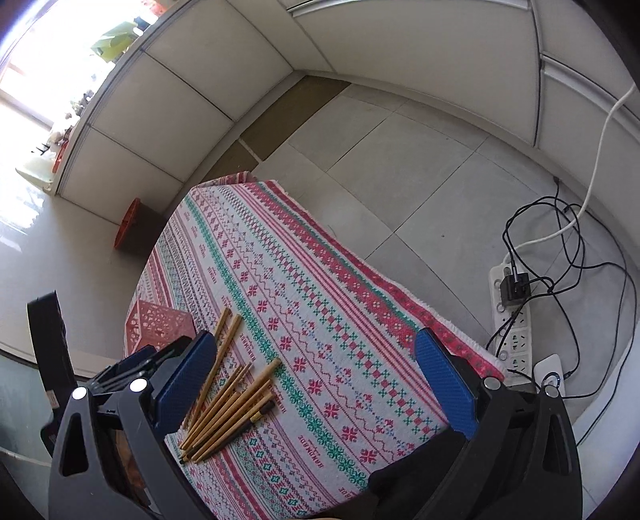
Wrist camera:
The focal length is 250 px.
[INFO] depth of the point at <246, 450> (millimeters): 229
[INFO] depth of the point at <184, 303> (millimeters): 390
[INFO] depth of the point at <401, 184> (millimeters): 536
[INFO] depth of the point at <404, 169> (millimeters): 544
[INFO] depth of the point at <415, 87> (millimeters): 483
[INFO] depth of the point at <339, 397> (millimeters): 199
